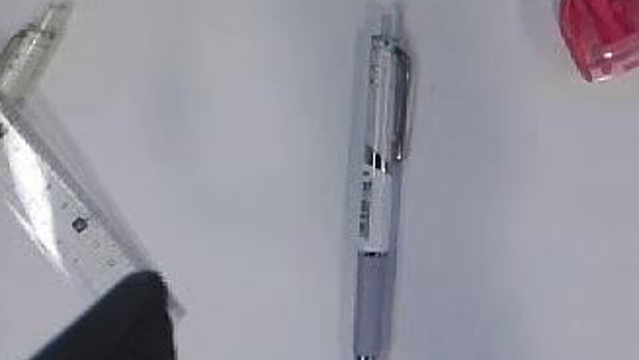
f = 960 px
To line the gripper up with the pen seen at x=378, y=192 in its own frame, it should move 0.7 cm left and 11.5 cm down.
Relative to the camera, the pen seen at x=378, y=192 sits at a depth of 37.0 cm.
